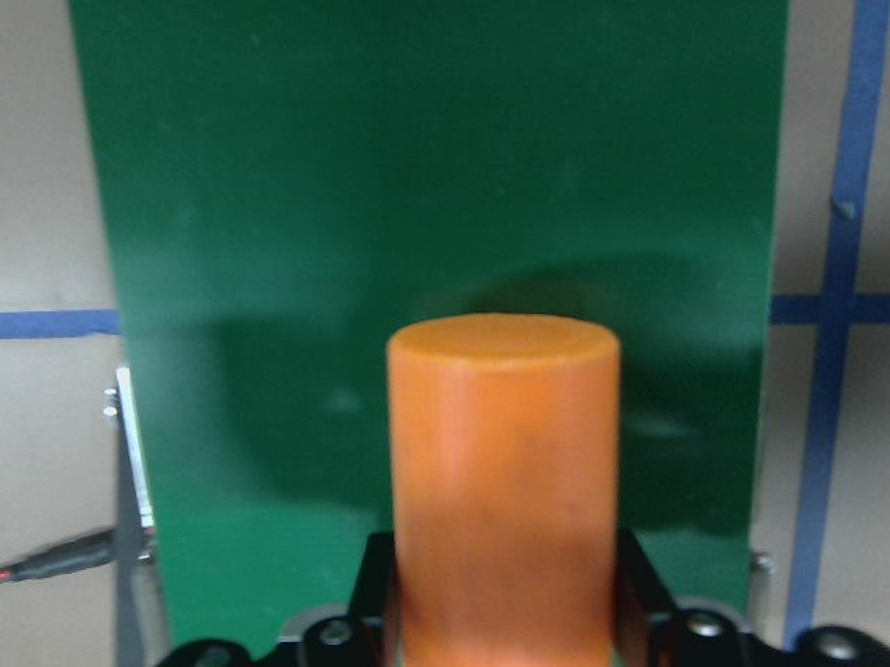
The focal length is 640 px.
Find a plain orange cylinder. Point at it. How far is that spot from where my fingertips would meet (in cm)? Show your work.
Where the fingertips would meet: pixel (498, 567), depth ~ 16.0 cm
Plain orange cylinder: pixel (505, 399), depth ~ 11.8 cm
Ahead = object depth - fingertip depth = 11.8 - 16.0 = -4.2 cm
Right of the fingertips ~ -0.2 cm
Down from the fingertips ~ -4.6 cm
Total distance = sqrt(ahead**2 + right**2 + down**2) = sqrt((-4.2)**2 + (-0.2)**2 + (-4.6)**2) = 6.2 cm
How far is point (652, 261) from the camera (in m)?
0.142
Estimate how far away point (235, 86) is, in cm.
14.0
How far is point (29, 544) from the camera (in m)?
0.259
